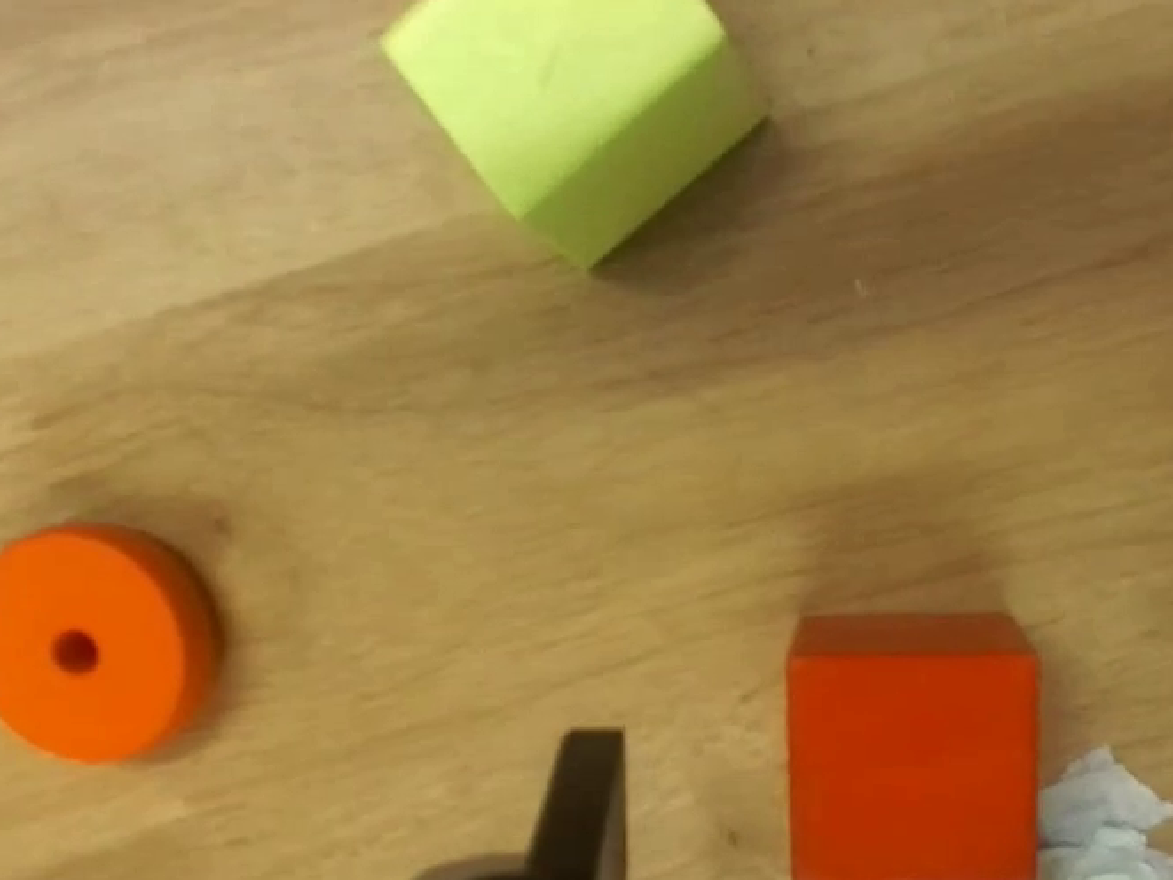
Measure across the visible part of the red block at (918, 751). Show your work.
Real span ≈ 3.2 cm
Opposite edges: (787, 751), (1037, 751)
Span in the image = 1037 - 787 = 250 px
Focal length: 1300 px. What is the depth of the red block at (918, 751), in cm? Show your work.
Distance from the camera = focal length · real span / span in the image = 1300 · 3.2 / 250 = 16.6 cm
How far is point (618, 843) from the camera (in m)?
0.140
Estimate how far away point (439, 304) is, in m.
0.190
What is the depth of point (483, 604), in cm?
19.9
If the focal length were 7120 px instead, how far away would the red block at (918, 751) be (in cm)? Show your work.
Distance from the camera = focal length · real span / span in the image = 7120 · 3.2 / 250 = 91.1 cm
